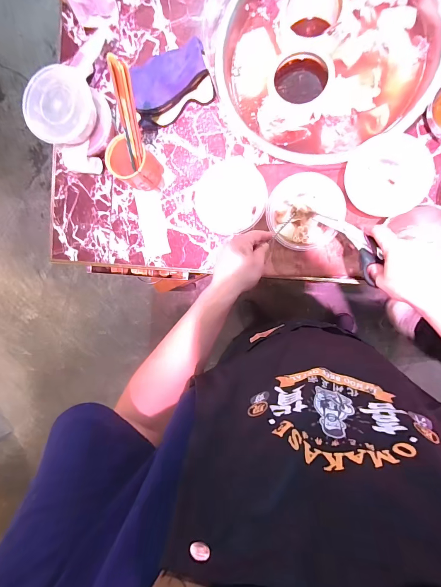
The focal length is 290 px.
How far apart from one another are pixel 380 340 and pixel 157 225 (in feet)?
3.674

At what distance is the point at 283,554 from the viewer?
0.585 feet

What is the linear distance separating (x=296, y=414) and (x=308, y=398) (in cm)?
2.5

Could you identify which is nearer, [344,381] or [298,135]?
[344,381]

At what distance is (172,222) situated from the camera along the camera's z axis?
65.6 cm

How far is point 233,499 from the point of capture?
0.205 metres

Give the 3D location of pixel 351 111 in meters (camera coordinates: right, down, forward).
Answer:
(0.270, -0.376, 0.608)

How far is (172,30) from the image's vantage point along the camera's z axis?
2.105ft

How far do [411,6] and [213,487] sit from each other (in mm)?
897

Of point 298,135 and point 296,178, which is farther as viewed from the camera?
point 298,135

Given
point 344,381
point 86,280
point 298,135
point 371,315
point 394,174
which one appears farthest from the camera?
point 86,280

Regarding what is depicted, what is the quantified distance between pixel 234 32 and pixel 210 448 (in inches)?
31.33

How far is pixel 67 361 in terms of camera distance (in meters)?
1.578

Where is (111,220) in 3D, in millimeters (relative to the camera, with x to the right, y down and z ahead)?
(-254, -171, 687)

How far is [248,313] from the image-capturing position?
1.365 metres

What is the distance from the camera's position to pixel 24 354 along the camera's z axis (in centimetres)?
165.4

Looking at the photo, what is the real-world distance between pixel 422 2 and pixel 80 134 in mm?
720

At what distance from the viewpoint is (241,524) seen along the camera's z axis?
0.192 m

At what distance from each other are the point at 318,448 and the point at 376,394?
3.86 inches

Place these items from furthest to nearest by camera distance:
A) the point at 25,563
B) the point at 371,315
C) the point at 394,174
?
the point at 371,315, the point at 394,174, the point at 25,563

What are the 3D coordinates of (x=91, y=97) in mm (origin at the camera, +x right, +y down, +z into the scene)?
(-252, -384, 576)

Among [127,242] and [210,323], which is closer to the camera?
[210,323]

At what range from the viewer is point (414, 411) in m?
0.282
